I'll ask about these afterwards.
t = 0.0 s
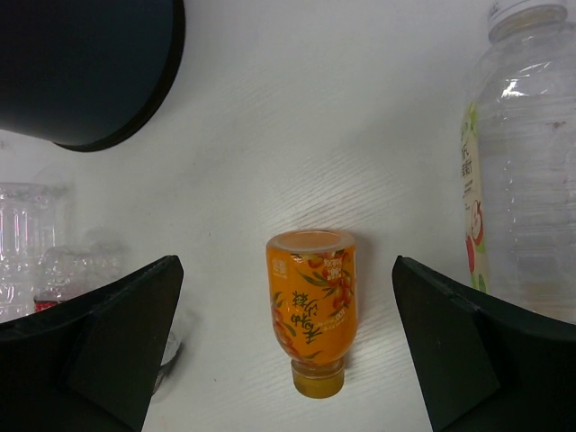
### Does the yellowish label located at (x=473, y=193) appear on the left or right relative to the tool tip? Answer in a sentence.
To grasp the yellowish label located at (x=473, y=193), the jaws have to slide right.

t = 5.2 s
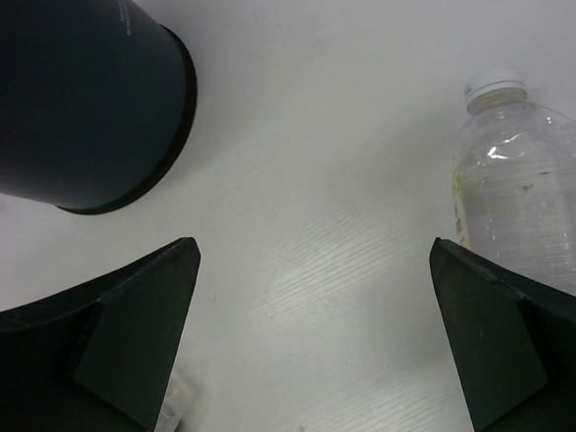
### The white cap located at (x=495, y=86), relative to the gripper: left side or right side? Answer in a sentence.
With the gripper as reference, the white cap located at (x=495, y=86) sits to the right.

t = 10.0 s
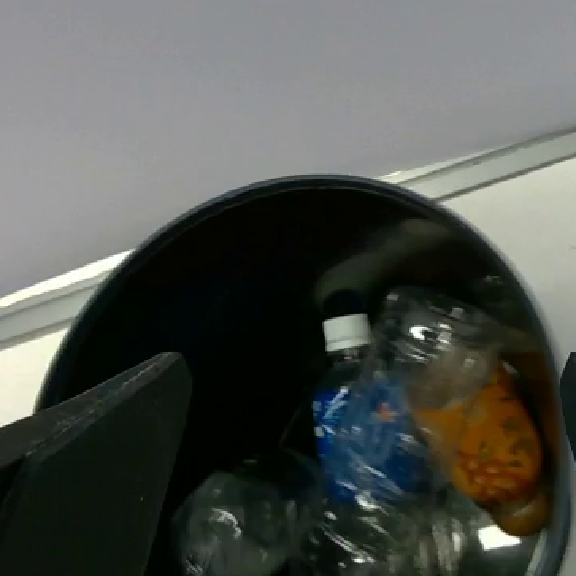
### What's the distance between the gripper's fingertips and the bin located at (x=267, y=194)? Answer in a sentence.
The bin located at (x=267, y=194) sits 6.3 in from the gripper's fingertips.

